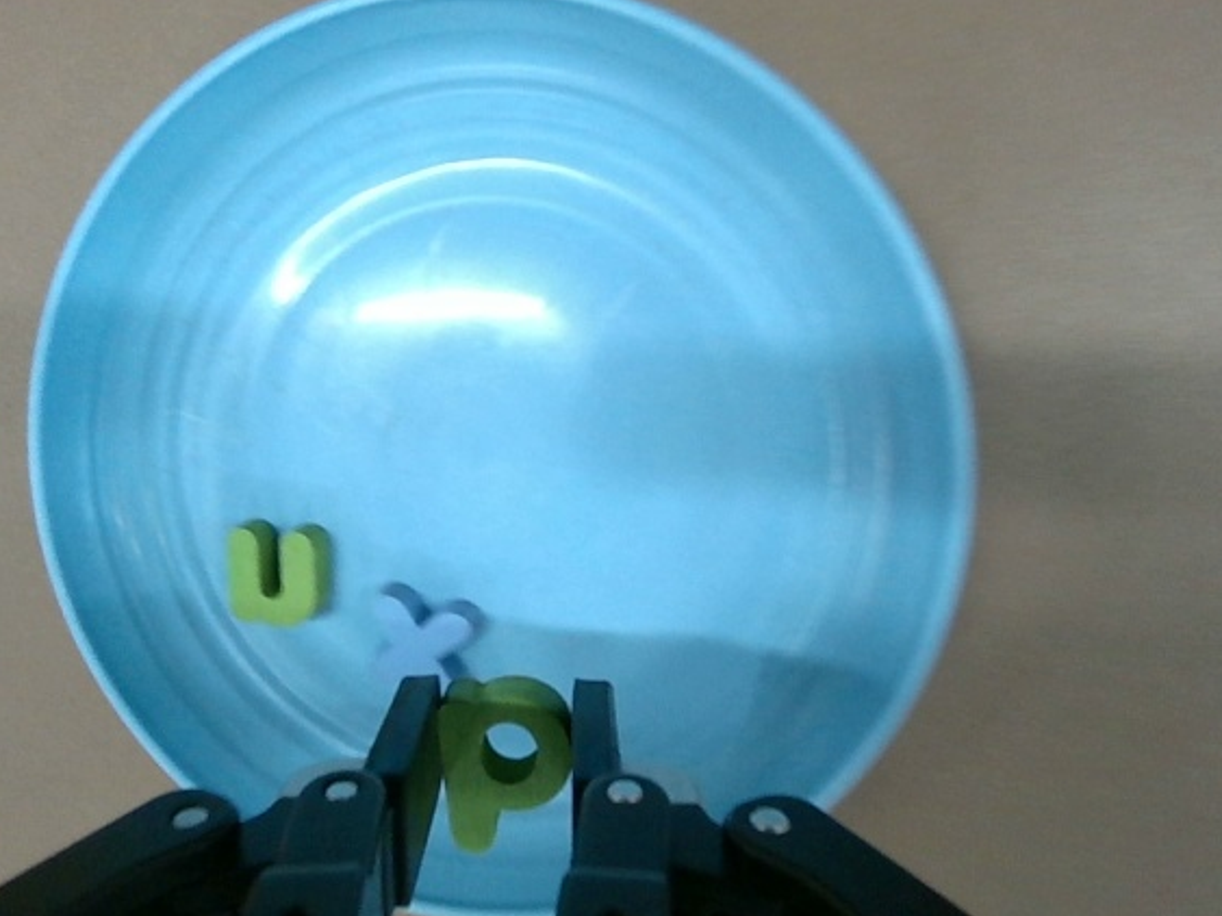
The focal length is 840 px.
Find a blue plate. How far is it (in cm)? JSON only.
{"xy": [489, 278], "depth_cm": 19.0}
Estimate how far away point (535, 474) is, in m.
0.195
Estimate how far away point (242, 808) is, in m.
0.197
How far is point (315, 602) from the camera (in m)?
0.200
